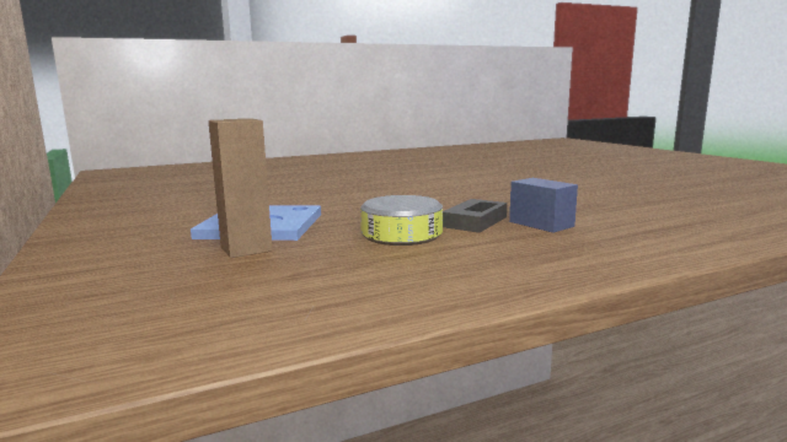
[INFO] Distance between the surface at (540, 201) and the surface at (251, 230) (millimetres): 298
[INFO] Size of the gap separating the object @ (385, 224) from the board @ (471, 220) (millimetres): 10
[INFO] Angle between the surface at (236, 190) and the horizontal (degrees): 90
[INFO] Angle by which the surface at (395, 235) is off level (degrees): 90
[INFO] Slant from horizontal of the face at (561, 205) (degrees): 90
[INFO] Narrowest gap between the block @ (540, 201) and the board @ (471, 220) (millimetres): 11
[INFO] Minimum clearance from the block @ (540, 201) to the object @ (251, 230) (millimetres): 266
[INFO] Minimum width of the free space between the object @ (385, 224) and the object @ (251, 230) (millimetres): 92
